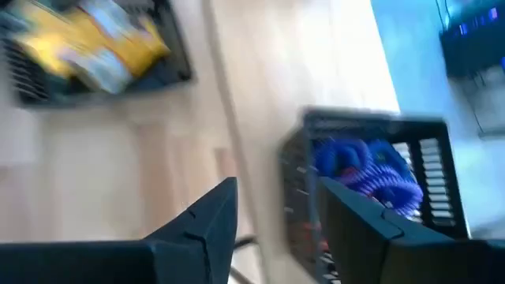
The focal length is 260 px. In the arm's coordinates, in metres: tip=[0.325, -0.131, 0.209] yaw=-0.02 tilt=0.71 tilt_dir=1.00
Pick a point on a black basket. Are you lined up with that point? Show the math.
Black basket: at (418, 137)
Spot straight below the gripper: (189, 195)
Error right in the image ≈ 0.164 m
Error up in the image ≈ 0.049 m
Image right, in the arm's axes = (cos(yaw), sin(yaw)) = (cos(-0.02), sin(-0.02)) = (1.000, -0.020)
Image up, in the arm's axes = (-sin(yaw), cos(yaw)) = (0.020, 1.000)
Move = error right × image right + error up × image up = 0.164 × (1.000, -0.020) + 0.049 × (0.020, 1.000) = (0.165, 0.046) m
Goal = tip + move = (0.325, -0.131) + (0.165, 0.046) = (0.490, -0.085) m
Length of the move = √(0.165² + 0.046²) = 0.171 m
Lined up (within 0.02 m)? 0.171 ≥ 0.02, so no
